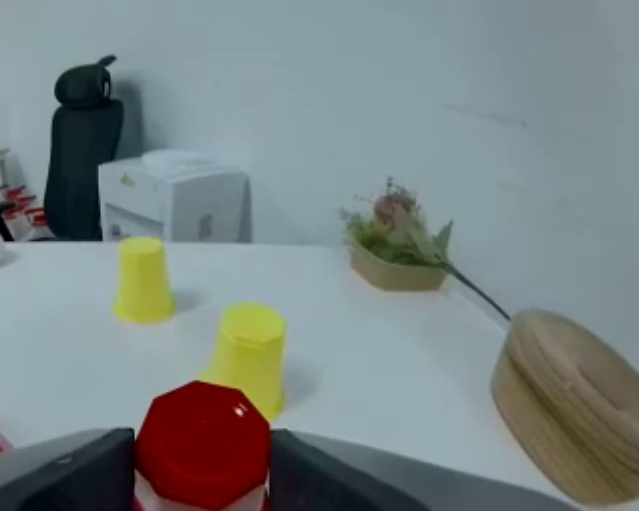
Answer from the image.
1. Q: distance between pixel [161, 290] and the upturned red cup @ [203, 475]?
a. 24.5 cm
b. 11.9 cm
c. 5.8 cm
a. 24.5 cm
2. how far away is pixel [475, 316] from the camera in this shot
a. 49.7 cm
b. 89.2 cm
a. 49.7 cm
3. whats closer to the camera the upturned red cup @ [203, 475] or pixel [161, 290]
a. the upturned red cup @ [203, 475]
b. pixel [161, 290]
a. the upturned red cup @ [203, 475]
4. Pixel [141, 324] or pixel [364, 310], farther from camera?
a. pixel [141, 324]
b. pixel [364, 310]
b. pixel [364, 310]
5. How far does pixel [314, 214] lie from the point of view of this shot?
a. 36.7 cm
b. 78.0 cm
b. 78.0 cm
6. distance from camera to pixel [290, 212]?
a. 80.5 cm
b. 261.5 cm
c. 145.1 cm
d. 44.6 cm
a. 80.5 cm
